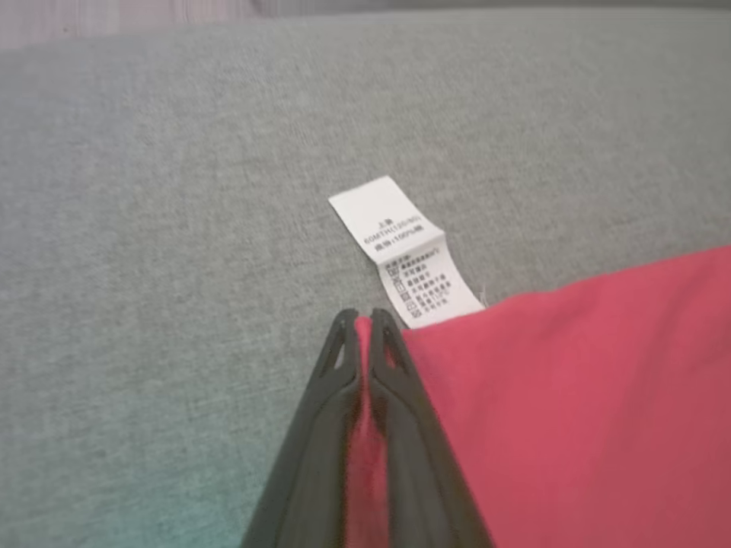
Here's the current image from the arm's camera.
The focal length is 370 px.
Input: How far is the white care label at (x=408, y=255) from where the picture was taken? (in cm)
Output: 13.0
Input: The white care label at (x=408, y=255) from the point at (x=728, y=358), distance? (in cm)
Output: 11.3
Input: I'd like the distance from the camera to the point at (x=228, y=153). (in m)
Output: 0.142
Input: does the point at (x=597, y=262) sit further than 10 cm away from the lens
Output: Yes
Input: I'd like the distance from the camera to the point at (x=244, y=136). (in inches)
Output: 5.8
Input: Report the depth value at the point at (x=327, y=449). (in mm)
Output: 64
